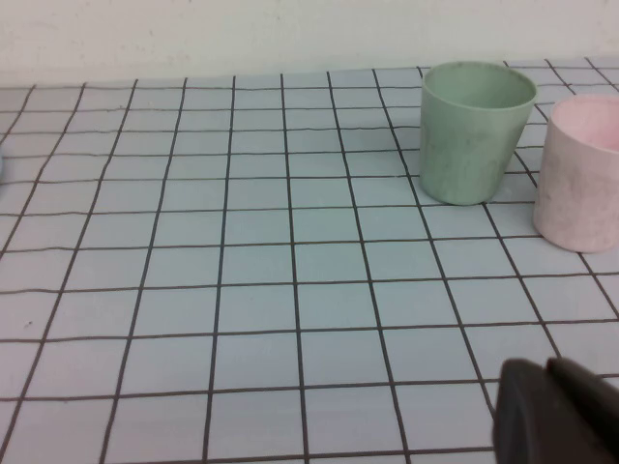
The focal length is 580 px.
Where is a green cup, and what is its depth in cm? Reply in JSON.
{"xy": [478, 155], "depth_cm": 37.1}
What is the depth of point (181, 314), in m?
0.320
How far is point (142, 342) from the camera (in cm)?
30.5
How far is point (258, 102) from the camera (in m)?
0.502
